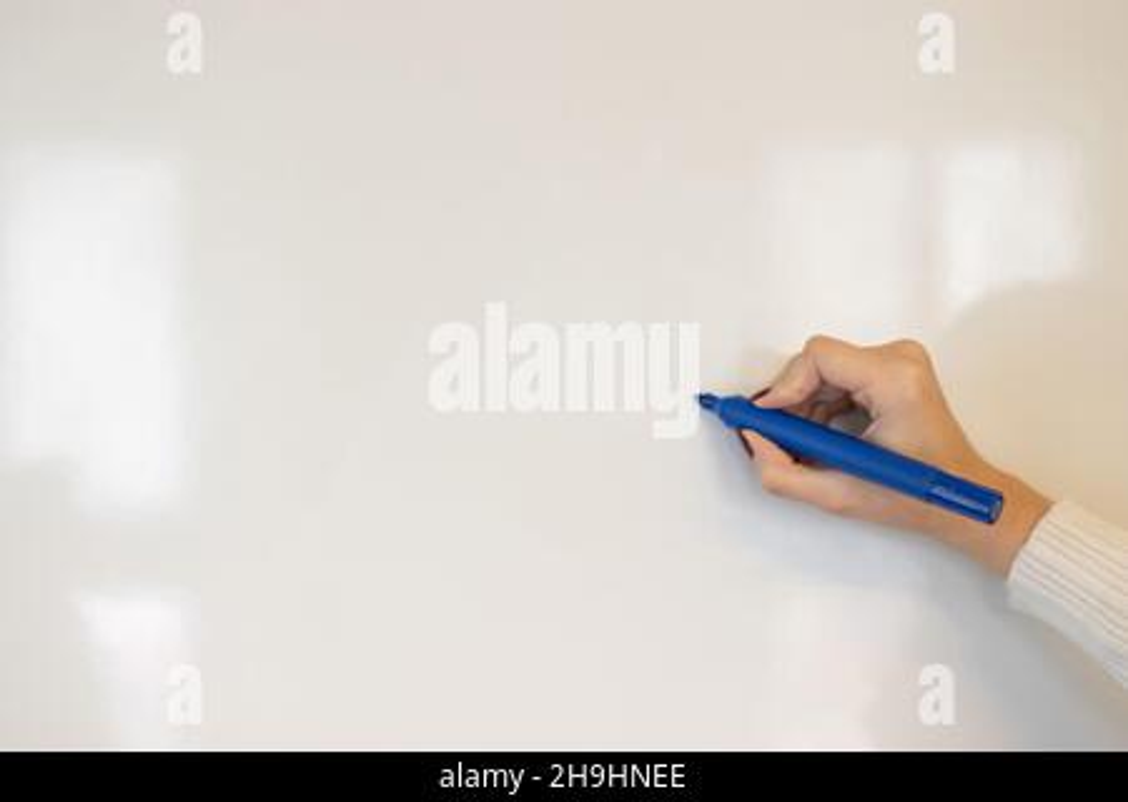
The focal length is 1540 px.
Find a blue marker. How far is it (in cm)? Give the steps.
Position in the image: (858, 457)
Edge pixels: (698, 397), (1001, 510)
Apparent span = √((1001 − 698)² + (510 − 397)²) = 323 px
Real span ≈ 13.0 cm
Distance from the camera = focal length × real span / apparent span = 1540 × 13.0 / 323 = 62.0 cm
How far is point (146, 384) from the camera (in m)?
0.651
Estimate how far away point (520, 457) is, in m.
0.657
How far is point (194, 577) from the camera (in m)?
0.653
